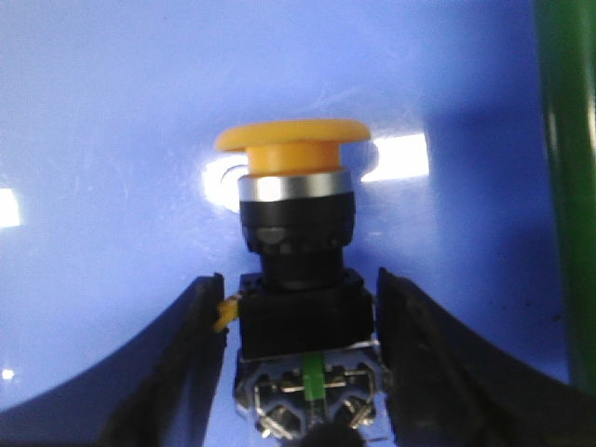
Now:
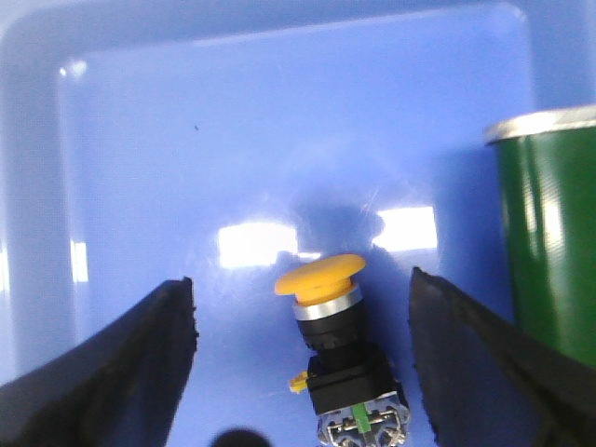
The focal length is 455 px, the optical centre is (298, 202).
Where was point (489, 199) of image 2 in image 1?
[494, 77]
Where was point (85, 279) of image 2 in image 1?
out of view
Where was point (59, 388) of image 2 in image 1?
on the gripper
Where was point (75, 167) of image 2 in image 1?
out of view
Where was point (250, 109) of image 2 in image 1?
out of view
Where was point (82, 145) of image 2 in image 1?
out of view
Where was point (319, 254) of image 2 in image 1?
hidden
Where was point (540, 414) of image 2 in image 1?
on the gripper
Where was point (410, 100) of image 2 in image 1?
out of view
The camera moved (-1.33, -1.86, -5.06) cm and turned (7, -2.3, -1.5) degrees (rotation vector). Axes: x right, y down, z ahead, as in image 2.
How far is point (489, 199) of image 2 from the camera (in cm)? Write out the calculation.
Same point in image 1: (494, 77)
Lens distortion: small
Without the rotation = (494, 77) rotated by (-7, 2.3, 1.5) degrees = (513, 139)
Shift in y = 139 − 199 = -60 px
Pixels from centre = 139 − 202 = -63 px
Depth = (focal length × move down − pixels from centre × move ahead) / shift = (455 × (-1.86) − (-63) × (-5.06)) / (-60) = (-846.3 − 318.78) / (-60) = -1165.08 / (-60) = 19.4 cm
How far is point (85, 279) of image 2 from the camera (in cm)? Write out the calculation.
Same point in image 1: out of view, so can't triangulate
Estimated depth ≈ 21.3 cm
